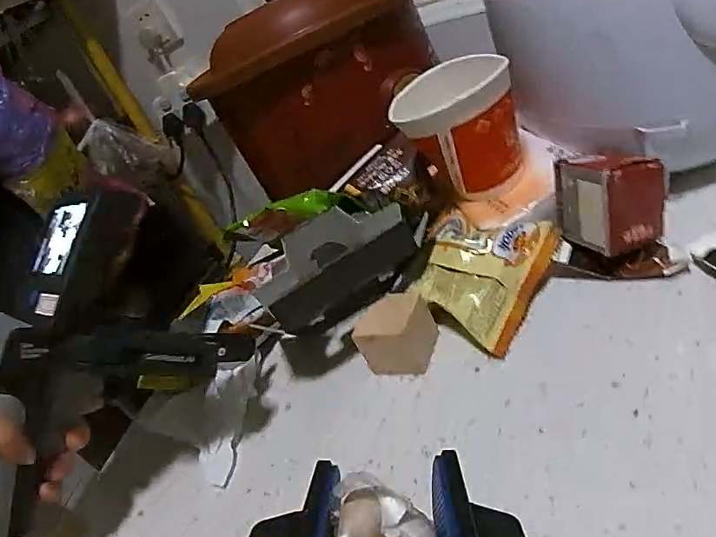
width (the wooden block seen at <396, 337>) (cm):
4.8
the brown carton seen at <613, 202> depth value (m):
0.279
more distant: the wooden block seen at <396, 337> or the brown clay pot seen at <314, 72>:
brown clay pot
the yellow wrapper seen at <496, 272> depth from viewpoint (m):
0.306
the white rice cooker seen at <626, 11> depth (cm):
24.7
